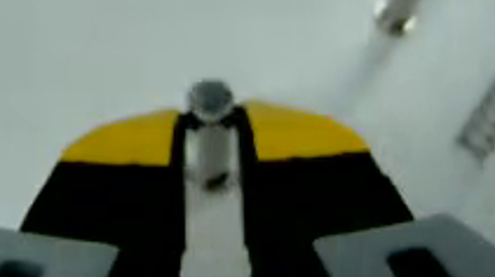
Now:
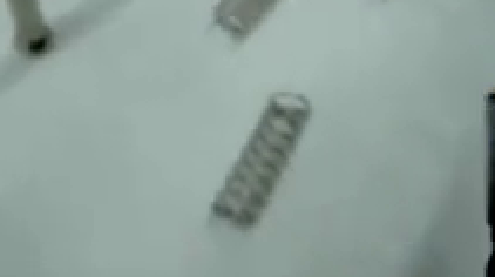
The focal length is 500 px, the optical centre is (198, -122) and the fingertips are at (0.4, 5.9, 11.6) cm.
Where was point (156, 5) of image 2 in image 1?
[386, 113]
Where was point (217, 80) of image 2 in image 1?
[469, 211]
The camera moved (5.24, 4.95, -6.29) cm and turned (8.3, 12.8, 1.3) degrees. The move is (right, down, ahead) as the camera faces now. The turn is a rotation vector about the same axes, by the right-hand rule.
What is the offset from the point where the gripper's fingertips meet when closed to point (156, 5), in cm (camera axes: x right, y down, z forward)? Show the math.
Same point in image 1: (386, 113)
Lens distortion: too large to triangulate
Depth ≈ 21.2 cm
Right of the camera ≈ -1.9 cm
Down from the camera ≈ 5.6 cm
From the fingertips = (right, down, depth) - fingertips = (-1.9, 5.6, 21.2) - (0.4, 5.9, 11.6) = (-2.3, -0.3, 9.6) cm
Would closing now pinch that exact spot? no
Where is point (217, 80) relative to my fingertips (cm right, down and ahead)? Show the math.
Same point in image 1: (469, 211)
Lens distortion: too large to triangulate
Depth ≈ 18.2 cm
Right of the camera ≈ 0.7 cm
Down from the camera ≈ 7.8 cm
From the fingertips = (right, down, depth) - fingertips = (0.7, 7.8, 18.2) - (0.4, 5.9, 11.6) = (0.3, 1.9, 6.6) cm
Would closing now pinch that exact spot? no
